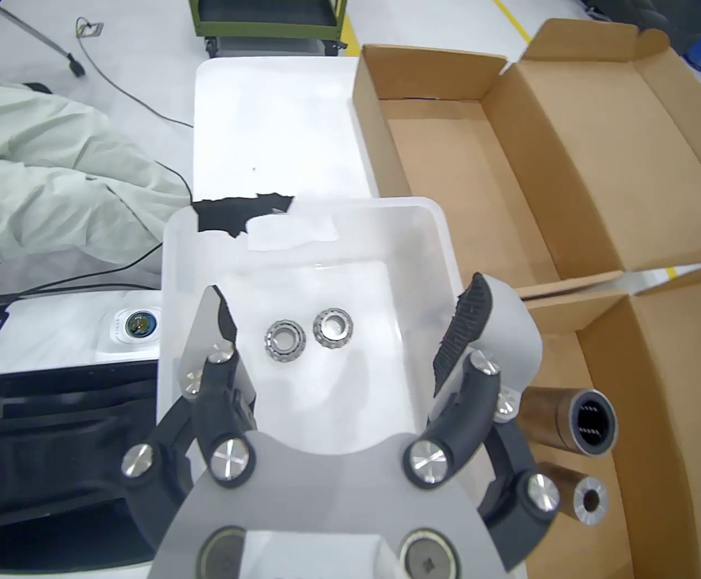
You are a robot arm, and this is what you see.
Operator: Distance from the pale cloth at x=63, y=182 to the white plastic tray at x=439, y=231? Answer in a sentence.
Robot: I'd say 57.1 centimetres.
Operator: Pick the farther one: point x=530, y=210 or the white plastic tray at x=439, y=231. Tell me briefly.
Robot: Point x=530, y=210.
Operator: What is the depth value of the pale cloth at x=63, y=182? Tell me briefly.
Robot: About 37.1 centimetres from the camera.
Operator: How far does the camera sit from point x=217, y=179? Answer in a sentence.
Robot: It's 28.8 centimetres away.
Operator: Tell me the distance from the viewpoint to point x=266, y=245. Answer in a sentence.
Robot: The depth is 22.8 centimetres.
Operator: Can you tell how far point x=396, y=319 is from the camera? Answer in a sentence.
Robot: I'd say 27.3 centimetres.
